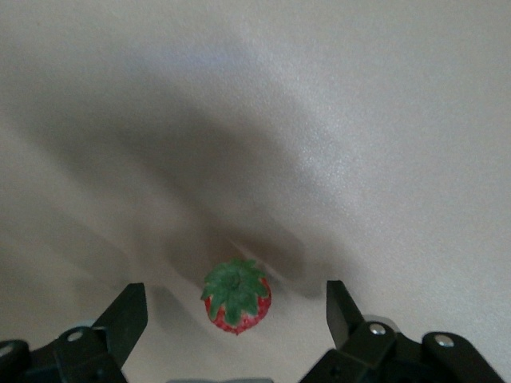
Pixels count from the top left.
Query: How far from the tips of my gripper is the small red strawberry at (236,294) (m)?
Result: I'd put it at 0.046 metres.
